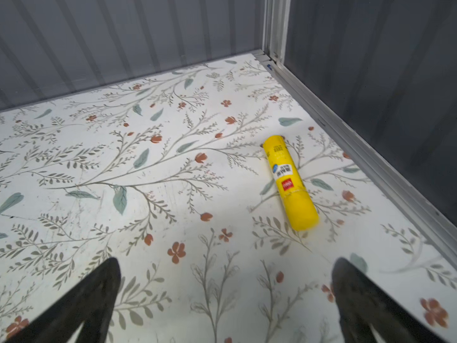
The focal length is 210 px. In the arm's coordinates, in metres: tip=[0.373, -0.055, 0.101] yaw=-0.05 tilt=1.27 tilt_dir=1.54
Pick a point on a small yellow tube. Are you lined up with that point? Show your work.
Small yellow tube: pixel (290, 182)
Spot straight below the gripper: (232, 316)
Gap right in the picture ≈ 0.058 m
Gap up in the picture ≈ 0.092 m
Picture right, in the arm's axes = (cos(yaw), sin(yaw)) = (cos(-0.05), sin(-0.05)) = (0.999, -0.050)
Picture up, in the arm's axes = (-sin(yaw), cos(yaw)) = (0.050, 0.999)
Move = gap right × picture right + gap up × picture up = 0.058 × (0.999, -0.050) + 0.092 × (0.050, 0.999) = (0.063, 0.089) m
Goal = tip + move = (0.373, -0.055) + (0.063, 0.089) = (0.436, 0.034) m
Distance to move = √(0.063² + 0.089²) = 0.109 m
Lined up (within 0.02 m)? 0.109 ≥ 0.02, so no
